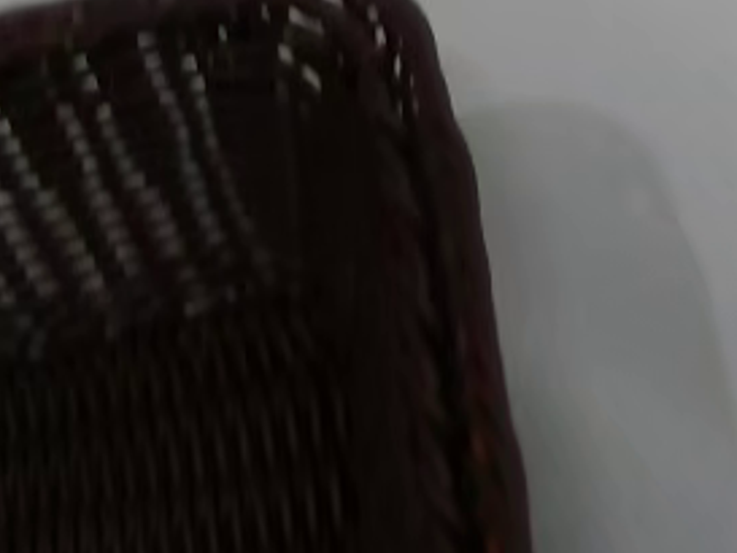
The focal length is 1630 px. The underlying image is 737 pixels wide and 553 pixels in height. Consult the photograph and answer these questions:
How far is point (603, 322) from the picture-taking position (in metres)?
0.45

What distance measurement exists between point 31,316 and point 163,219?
0.175ft

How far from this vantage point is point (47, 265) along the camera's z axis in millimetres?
460

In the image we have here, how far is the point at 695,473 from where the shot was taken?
42.4 centimetres

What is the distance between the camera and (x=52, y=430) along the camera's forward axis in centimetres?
45.7

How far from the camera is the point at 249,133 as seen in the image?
430 mm

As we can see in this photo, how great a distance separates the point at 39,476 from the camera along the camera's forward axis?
450mm

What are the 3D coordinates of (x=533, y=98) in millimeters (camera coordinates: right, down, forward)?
(48, -52, 486)

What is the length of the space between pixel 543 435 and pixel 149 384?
4.37 inches

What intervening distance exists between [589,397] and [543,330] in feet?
0.08

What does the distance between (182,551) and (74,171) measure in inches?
4.15

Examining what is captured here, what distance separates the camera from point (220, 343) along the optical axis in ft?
1.50

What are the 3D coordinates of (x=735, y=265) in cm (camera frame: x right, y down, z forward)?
(9.9, -0.3, 45.2)

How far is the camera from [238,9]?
15.84 inches

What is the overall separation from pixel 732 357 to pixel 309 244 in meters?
0.12

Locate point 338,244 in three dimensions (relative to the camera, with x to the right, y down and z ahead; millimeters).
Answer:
(-8, -9, 431)

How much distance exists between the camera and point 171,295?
1.531 ft
